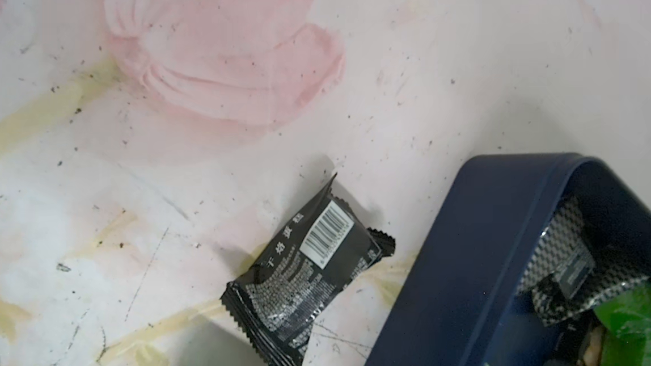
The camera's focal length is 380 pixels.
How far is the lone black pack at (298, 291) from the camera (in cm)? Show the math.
True span ≈ 7.0 cm
Opposite edges: (250, 342), (363, 225)
Span in pixels = √((363 - 250)² + (342 - 225)²) = 163 px
Distance = focal length · true span / span in pixels = 380 · 7.0 / 163 = 16.3 cm
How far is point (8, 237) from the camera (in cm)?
14.8
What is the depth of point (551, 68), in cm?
24.4
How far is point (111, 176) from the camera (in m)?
0.159
